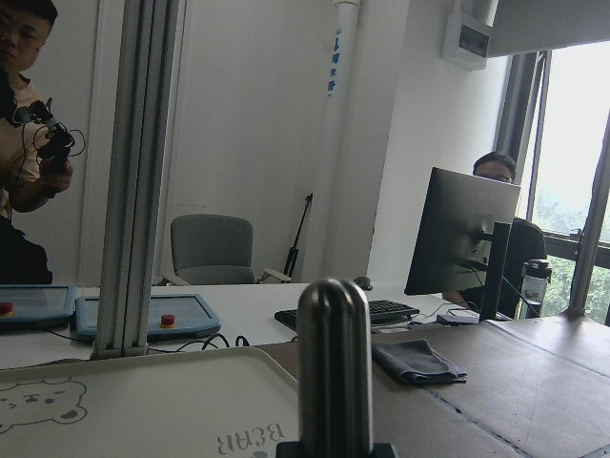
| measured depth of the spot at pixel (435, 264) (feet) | 3.7 |
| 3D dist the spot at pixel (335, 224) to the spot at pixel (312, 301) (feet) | 8.6 |
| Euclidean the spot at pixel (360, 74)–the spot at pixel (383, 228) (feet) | 3.0 |
